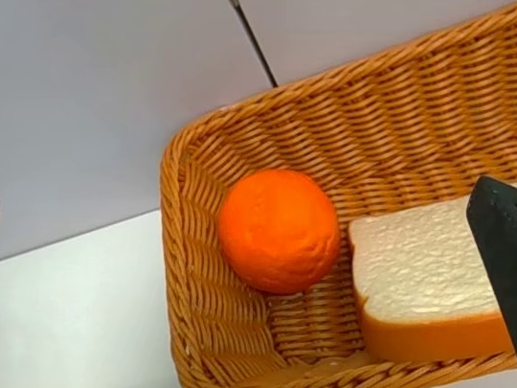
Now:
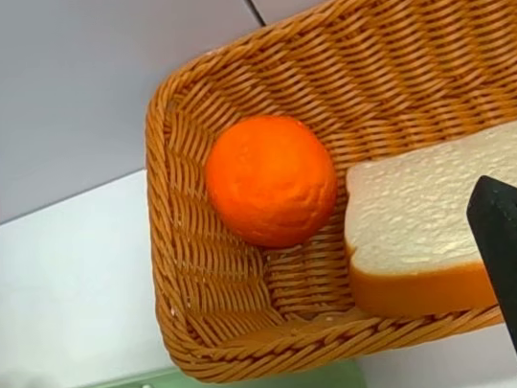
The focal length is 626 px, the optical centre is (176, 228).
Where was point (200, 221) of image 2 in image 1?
[211, 267]
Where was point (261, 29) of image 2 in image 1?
[274, 89]
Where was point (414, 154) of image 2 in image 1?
[412, 212]
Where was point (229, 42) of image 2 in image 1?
[242, 100]
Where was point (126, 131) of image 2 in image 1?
[135, 177]
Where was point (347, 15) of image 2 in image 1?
[354, 82]
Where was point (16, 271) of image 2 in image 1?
[14, 308]
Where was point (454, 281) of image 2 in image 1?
[463, 330]
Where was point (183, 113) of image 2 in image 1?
[195, 163]
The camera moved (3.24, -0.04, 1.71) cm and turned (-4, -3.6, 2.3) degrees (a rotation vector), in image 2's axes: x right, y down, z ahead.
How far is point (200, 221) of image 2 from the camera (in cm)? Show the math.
Same point in image 1: (211, 267)
Lens distortion: small
Without the rotation = (211, 267) rotated by (4, 3.6, -2.3) degrees = (251, 221)
Shift in x = 251 − 200 = 51 px
Pixels from centre = 251 − 176 = 75 px
Depth = (focal length × move right − pixels from centre × move ahead) / shift = (626 × 3.24 − 75 × 1.71) / 51 = (2028.24 − 128.25) / 51 = 1899.99 / 51 = 37.3 cm
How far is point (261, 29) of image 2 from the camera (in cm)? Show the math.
Same point in image 1: (274, 89)
Lens distortion: small
Without the rotation = (274, 89) rotated by (4, 3.6, -2.3) degrees = (310, 36)
Shift in x = 310 − 261 = 49 px
Pixels from centre = 310 − 176 = 134 px
Depth = (focal length × move right − pixels from centre × move ahead) / shift = (626 × 3.24 − 134 × 1.71) / 49 = (2028.24 − 229.14) / 49 = 1799.1 / 49 = 36.7 cm
